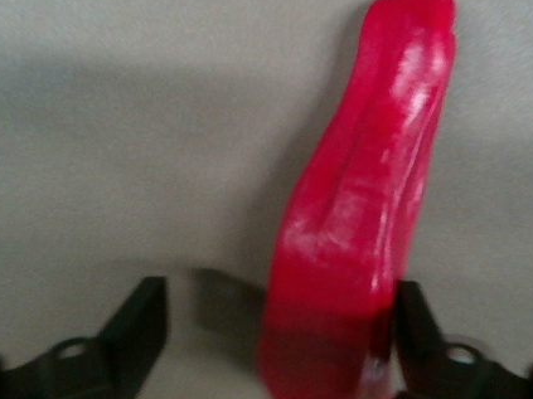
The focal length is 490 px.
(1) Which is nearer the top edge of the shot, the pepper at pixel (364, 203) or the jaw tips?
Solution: The pepper at pixel (364, 203).
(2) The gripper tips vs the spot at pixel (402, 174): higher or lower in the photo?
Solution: Lower.
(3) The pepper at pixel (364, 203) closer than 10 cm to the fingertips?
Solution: Yes.
